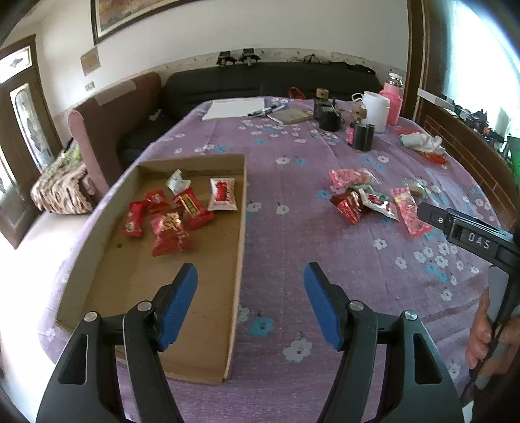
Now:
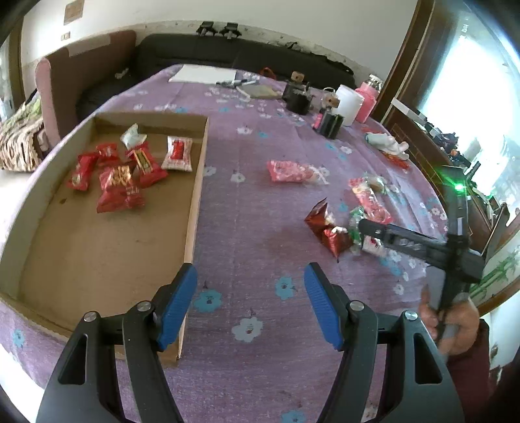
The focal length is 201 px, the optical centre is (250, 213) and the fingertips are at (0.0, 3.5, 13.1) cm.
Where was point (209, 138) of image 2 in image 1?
[249, 174]
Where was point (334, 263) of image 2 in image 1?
[379, 279]
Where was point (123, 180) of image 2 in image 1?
[173, 225]
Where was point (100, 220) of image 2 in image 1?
[156, 263]
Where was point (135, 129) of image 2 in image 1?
[178, 174]
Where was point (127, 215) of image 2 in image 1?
[181, 257]
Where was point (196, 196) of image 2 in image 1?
[242, 232]
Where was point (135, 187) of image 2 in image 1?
[185, 231]
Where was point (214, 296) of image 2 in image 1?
[267, 322]
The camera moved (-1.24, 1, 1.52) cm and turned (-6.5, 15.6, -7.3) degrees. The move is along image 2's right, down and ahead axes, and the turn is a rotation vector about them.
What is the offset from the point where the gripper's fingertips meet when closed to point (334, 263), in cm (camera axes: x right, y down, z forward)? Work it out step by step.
Same point in image 1: (379, 279)
Lens distortion: too large to triangulate
Estimated depth ≈ 20.7 cm
Right of the camera ≈ 9.4 cm
Down from the camera ≈ 5.5 cm
Offset = (right, down, depth) − fingertips = (9.4, 5.5, 20.7) − (0.0, 3.5, 13.1) = (9.4, 2.0, 7.6) cm
Between the fingers? no
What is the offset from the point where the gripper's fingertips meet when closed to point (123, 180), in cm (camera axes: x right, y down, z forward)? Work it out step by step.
Same point in image 1: (173, 225)
Lens distortion: too large to triangulate
Estimated depth ≈ 17.7 cm
Right of the camera ≈ -13.3 cm
Down from the camera ≈ -3.5 cm
Offset = (right, down, depth) − fingertips = (-13.3, -3.5, 17.7) − (0.0, 3.5, 13.1) = (-13.3, -7.0, 4.6) cm
Between the fingers? no
